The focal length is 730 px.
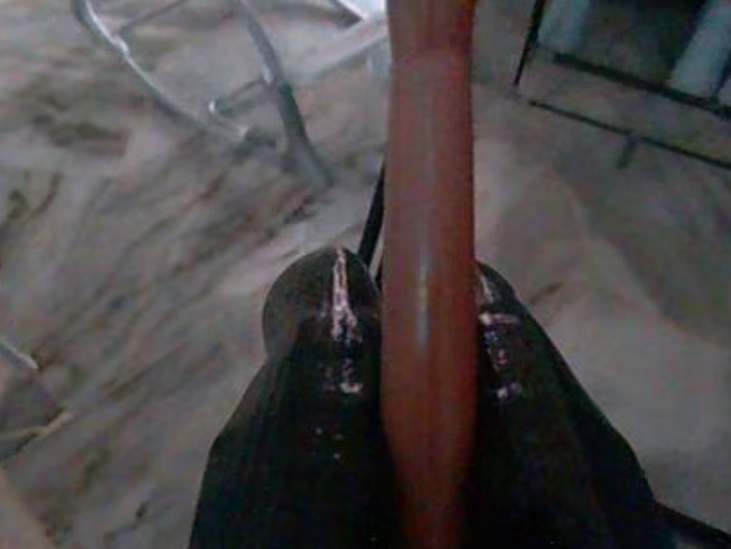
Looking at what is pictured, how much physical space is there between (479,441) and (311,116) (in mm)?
1148

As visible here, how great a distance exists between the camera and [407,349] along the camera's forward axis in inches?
2.47

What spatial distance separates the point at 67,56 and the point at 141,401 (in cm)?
68.0

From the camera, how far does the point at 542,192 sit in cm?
111.2

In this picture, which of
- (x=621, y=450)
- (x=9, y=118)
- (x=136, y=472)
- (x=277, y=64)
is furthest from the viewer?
(x=9, y=118)

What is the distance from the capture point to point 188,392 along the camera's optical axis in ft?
2.829

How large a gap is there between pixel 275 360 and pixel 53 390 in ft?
2.861

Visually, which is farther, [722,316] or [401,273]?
[722,316]

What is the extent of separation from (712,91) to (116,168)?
38.72 inches

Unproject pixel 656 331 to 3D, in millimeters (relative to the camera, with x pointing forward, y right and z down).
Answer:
(965, 377, 74)

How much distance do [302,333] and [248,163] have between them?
3.484 feet

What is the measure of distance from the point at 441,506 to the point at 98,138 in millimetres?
1147

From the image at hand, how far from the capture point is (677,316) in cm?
98.3

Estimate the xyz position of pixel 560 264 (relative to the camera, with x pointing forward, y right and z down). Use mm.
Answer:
(1024, 269, -13)

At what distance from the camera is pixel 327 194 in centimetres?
107.5

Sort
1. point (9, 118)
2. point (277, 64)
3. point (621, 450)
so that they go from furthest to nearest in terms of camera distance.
point (9, 118) → point (277, 64) → point (621, 450)

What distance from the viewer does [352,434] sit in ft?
0.198

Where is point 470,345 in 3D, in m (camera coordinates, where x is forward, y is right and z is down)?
(0.063, 0.009, 0.006)

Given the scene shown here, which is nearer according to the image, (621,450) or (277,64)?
(621,450)

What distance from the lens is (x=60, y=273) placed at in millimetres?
947

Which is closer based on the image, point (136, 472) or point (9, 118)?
point (136, 472)

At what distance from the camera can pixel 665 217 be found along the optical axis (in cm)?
109.8

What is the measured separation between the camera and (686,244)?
106.5cm
